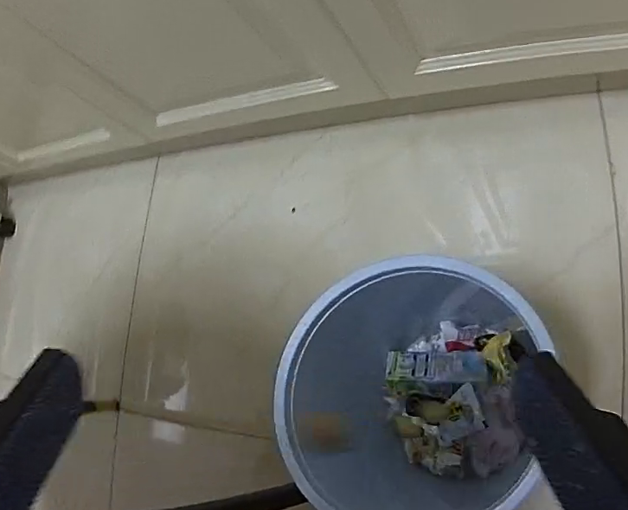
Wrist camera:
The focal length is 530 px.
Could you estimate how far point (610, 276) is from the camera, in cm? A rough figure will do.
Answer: The camera is 62 centimeters from point (610, 276).
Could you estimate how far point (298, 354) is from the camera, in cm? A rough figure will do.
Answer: The camera is 51 centimeters from point (298, 354).
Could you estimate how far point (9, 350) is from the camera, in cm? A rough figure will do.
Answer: The camera is 110 centimeters from point (9, 350).
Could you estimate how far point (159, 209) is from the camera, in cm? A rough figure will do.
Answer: The camera is 98 centimeters from point (159, 209).
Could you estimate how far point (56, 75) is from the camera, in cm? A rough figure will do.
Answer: The camera is 69 centimeters from point (56, 75).
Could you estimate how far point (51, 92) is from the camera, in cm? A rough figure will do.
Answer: The camera is 74 centimeters from point (51, 92).
